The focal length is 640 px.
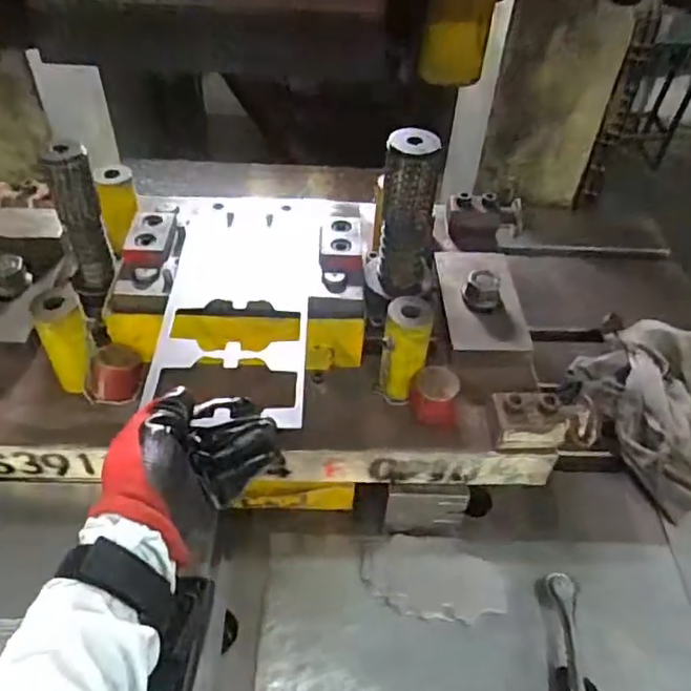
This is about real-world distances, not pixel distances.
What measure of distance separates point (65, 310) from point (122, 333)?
0.062 m

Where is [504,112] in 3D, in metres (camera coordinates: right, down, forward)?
(0.242, -0.354, 0.970)

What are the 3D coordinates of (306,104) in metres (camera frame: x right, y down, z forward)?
(-0.136, -0.832, 2.200)

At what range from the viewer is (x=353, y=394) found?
60.5cm

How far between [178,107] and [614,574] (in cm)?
209.0

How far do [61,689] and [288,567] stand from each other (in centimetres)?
33.3

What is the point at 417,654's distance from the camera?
1.857ft

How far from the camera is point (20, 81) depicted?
92.5cm

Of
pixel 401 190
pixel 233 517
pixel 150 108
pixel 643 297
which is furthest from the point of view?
pixel 150 108

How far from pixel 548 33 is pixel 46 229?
0.705 metres

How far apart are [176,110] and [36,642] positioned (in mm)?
2187

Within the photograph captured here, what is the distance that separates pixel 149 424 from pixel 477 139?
2.633 ft

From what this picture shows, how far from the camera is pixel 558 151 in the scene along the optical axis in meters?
1.009

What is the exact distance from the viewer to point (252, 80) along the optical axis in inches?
86.79

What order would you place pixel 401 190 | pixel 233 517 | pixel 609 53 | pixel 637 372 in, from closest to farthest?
1. pixel 401 190
2. pixel 233 517
3. pixel 637 372
4. pixel 609 53

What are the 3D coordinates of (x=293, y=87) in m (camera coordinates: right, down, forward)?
(-0.176, -0.875, 2.164)

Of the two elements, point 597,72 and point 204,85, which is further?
point 204,85

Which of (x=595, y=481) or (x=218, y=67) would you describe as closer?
(x=595, y=481)

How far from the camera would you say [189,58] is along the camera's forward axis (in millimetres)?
2181

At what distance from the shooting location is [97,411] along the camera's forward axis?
592 millimetres

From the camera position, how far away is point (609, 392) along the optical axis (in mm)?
748

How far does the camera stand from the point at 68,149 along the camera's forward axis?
1.791 feet
